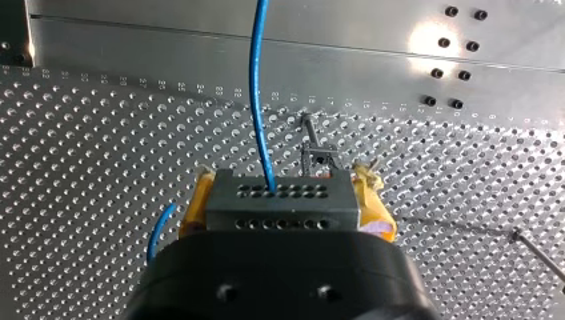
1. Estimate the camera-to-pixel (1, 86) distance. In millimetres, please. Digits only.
443
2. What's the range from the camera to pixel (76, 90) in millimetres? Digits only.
445
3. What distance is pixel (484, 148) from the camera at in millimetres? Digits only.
475
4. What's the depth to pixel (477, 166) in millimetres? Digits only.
483
